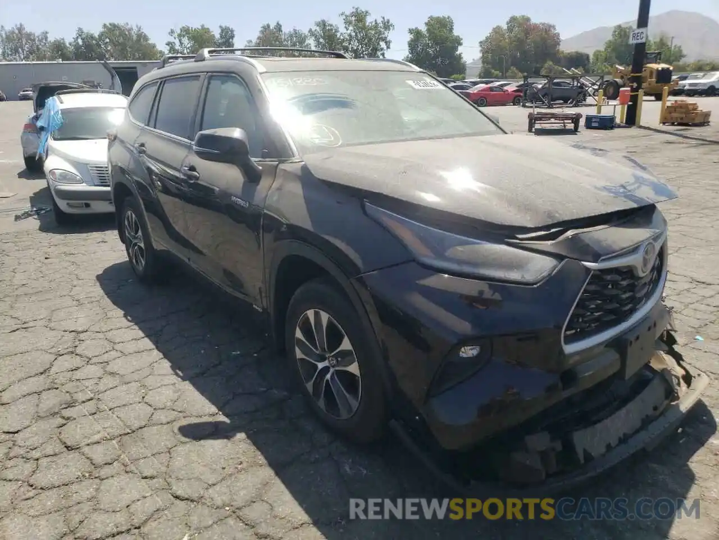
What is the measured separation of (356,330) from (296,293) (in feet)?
1.74

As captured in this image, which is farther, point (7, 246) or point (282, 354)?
point (7, 246)

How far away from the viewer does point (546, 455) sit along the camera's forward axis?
211cm

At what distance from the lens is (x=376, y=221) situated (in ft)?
7.76

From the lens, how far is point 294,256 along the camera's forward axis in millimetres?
2770

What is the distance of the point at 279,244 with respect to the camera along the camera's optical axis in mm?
2840

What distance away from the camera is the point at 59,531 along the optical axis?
2371mm

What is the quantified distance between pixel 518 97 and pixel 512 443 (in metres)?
36.9

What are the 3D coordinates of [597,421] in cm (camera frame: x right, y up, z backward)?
(97, -61, -226)

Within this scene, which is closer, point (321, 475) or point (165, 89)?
point (321, 475)

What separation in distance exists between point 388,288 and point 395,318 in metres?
0.12

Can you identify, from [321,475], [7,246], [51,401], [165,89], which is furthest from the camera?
[7,246]

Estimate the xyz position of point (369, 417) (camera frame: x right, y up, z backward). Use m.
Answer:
(0.05, -0.66, -2.52)

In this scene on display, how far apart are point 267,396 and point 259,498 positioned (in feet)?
2.89

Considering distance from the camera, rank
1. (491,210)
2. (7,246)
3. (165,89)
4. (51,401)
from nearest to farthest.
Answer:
(491,210) < (51,401) < (165,89) < (7,246)

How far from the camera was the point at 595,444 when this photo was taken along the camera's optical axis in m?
2.21

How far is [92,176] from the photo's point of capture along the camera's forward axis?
7516 mm

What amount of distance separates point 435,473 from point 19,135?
2445 centimetres

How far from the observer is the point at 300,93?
3.35 m

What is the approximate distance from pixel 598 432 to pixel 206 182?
2.60m

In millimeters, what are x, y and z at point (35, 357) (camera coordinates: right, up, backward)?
(-2296, -619, -3951)

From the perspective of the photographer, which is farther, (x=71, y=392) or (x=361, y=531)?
(x=71, y=392)

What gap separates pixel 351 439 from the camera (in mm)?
2723
